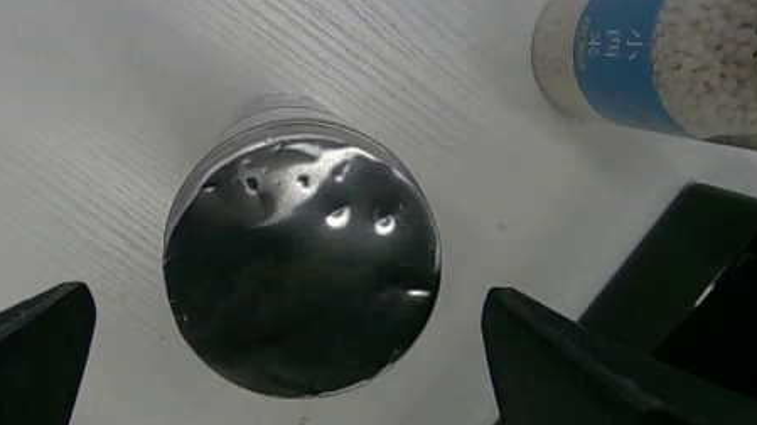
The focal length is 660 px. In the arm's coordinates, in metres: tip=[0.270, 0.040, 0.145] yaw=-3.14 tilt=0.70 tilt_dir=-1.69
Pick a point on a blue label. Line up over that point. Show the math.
Blue label: at (616, 27)
Spot straight below the gripper: (288, 297)
Offset right in the image ≈ 0.106 m
Offset up in the image ≈ 0.066 m
Image right, in the arm's axes = (cos(yaw), sin(yaw)) = (cos(-3.14), sin(-3.14)) = (-1.000, -0.002)
Image up, in the arm's axes = (-sin(yaw), cos(yaw)) = (0.002, -1.000)
Move = offset right * image right + offset up * image up = 0.106 * (-1.000, -0.002) + 0.066 * (0.002, -1.000) = (-0.106, -0.066) m
Target = tip + move = (0.270, 0.040) + (-0.106, -0.066) = (0.164, -0.026) m
Distance to move = sqrt((-0.106)^2 + (-0.066)^2) = 0.125 m
Lined up already (within 0.02 m)? 0.125 >= 0.02, so no
